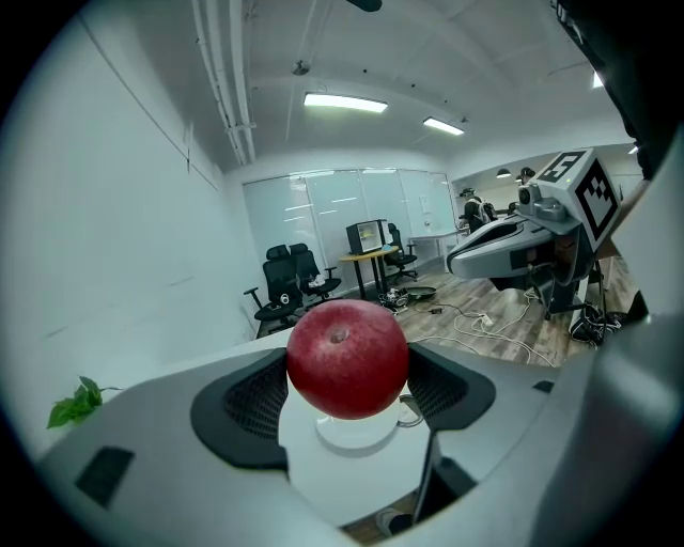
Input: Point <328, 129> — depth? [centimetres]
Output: Its depth is about 253.3 cm.
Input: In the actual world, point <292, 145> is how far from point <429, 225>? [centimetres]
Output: It comes to 310.8 cm.
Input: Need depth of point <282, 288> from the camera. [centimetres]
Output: 207.6 cm, roughly.
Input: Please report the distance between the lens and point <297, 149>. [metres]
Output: The depth is 2.411 m.
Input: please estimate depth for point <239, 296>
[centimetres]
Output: 180.1 cm from the camera.
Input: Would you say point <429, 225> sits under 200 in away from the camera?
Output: yes
